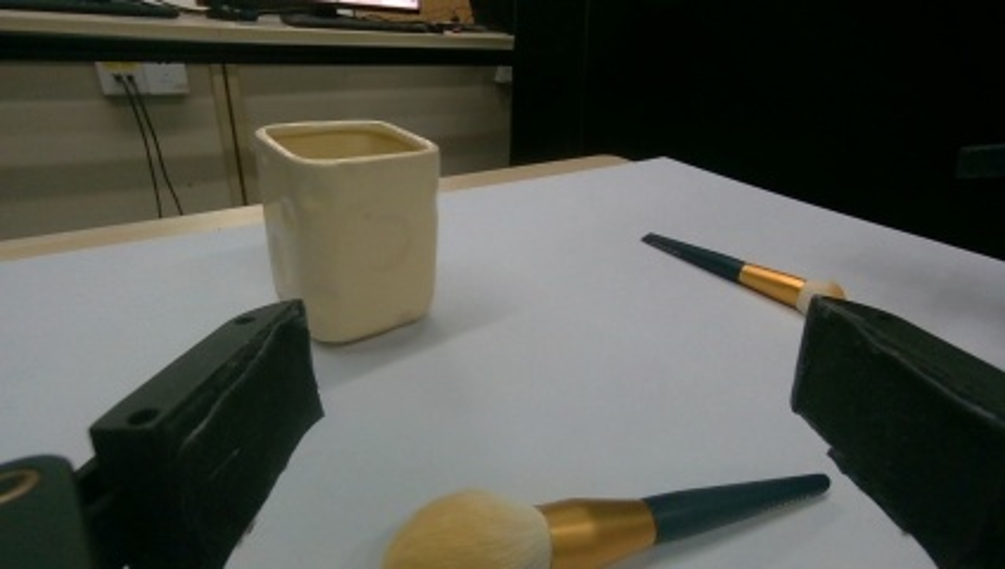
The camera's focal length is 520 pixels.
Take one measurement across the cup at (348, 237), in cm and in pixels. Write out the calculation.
Real size ≈ 13.3 cm
Edges: (348, 122), (348, 340)
Size in pixels = 340 - 122 = 218 px
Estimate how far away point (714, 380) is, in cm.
29.9
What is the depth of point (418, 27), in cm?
142.0
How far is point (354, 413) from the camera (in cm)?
24.9
